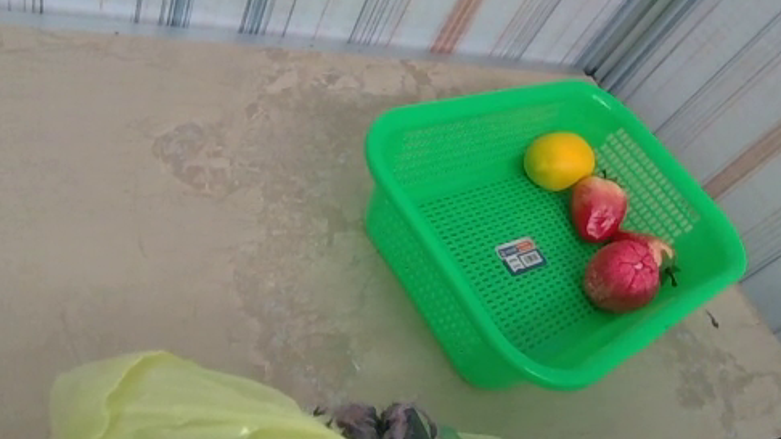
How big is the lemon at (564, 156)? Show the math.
Physical size ≈ 7.8 cm
Edge pixels: (527, 175), (589, 144)
Size in pixels = √((589 − 527)² + (175 − 144)²) = 69 px
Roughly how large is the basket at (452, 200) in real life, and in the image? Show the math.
Physical size ≈ 26.8 cm
Edge pixels: (456, 99), (633, 353)
Size in pixels = √((633 − 456)² + (353 − 99)²) = 310 px
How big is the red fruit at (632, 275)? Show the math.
Physical size ≈ 6.6 cm
Edge pixels: (585, 275), (658, 275)
Size in pixels = 658 − 585 = 73 px
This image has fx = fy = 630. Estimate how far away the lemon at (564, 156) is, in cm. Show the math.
Depth = focal length × physical size / size in pixels = 630 × 7.8 / 69 = 71.2 cm
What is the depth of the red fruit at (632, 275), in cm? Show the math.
Depth = focal length × physical size / size in pixels = 630 × 6.6 / 73 = 57.0 cm
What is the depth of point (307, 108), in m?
0.635
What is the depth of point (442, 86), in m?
0.760
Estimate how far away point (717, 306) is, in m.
0.718
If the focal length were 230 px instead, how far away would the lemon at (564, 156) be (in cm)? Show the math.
Depth = focal length × physical size / size in pixels = 230 × 7.8 / 69 = 26.0 cm
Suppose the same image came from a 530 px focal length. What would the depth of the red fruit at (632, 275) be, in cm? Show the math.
Depth = focal length × physical size / size in pixels = 530 × 6.6 / 73 = 47.9 cm
